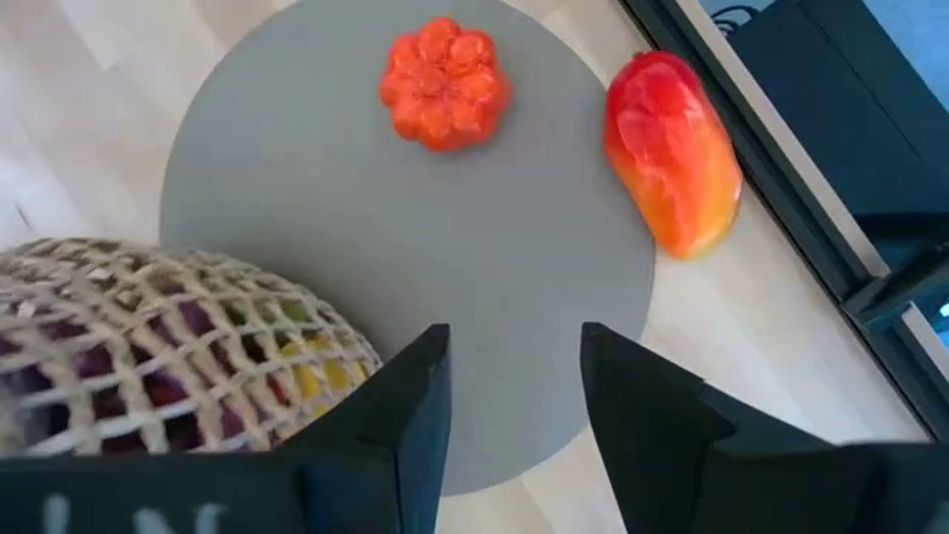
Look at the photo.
how to center the jaws on the tomato seen at (444, 82)? left or right, up or down, how much
(Unit: m) No need to be exact. Reply in plain English. Answer: For the TCP to aim directly at the tomato seen at (444, 82), the required in-plane correction is 0.03 m to the left and 0.06 m up.
What's the z-distance of the tomato seen at (444, 82) from the camera (m)? No need to be exact. Reply in plain English. Answer: The estimated depth of the tomato seen at (444, 82) from the camera is 0.28 m.
